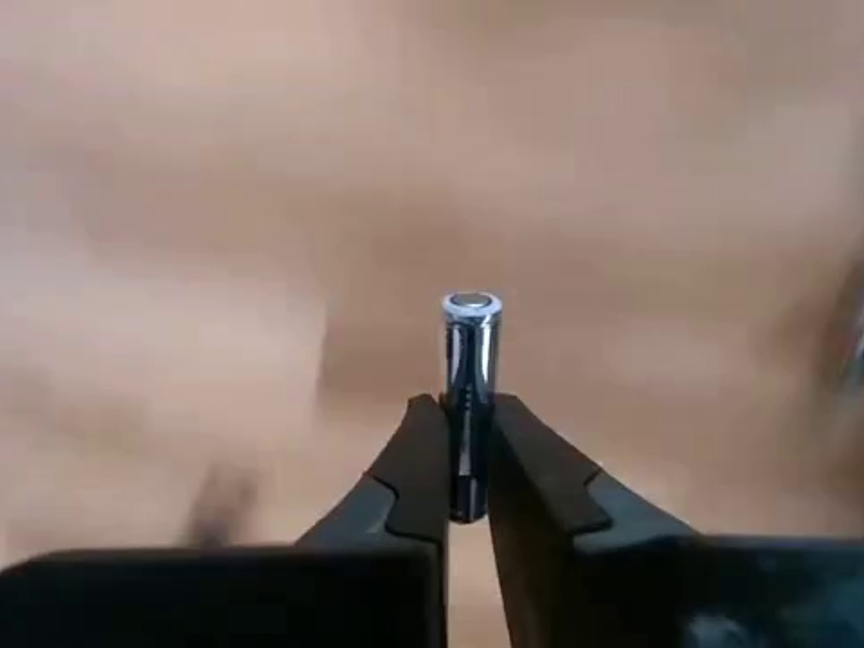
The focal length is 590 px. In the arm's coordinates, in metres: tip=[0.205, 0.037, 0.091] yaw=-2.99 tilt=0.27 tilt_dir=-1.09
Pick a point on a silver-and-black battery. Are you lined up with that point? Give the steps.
Silver-and-black battery: at (470, 308)
Spot straight below the gripper: (464, 344)
Error right in the image ≈ 0.000 m
Error up in the image ≈ 0.022 m
Image right, in the arm's axes = (cos(yaw), sin(yaw)) = (cos(-2.99), sin(-2.99)) = (-0.989, -0.151)
Image up, in the arm's axes = (-sin(yaw), cos(yaw)) = (0.151, -0.989)
Move = error right * image right + error up * image up = 0.000 * (-0.989, -0.151) + 0.022 * (0.151, -0.989) = (0.003, -0.022) m
Goal = tip + move = (0.205, 0.037) + (0.003, -0.022) = (0.208, 0.015) m
Length of the move = sqrt(0.003^2 + (-0.022)^2) = 0.022 m
Lined up (within 0.02 m)? 0.022 >= 0.02, so no
